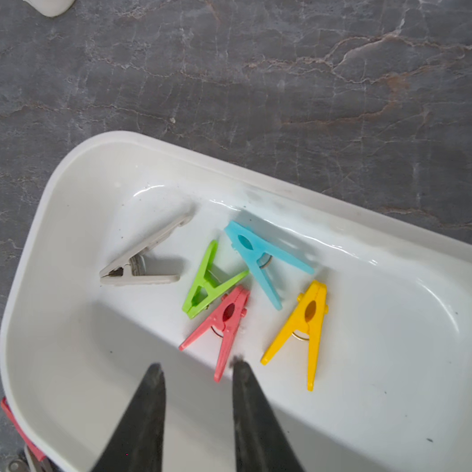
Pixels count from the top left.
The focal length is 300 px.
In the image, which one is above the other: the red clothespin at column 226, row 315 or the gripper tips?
the red clothespin at column 226, row 315
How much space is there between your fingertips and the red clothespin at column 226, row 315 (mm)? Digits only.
97
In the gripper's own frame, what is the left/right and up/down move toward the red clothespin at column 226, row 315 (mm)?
right: 21, down: 51
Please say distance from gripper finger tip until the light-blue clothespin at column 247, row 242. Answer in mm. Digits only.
103
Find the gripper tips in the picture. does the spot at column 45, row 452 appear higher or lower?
lower
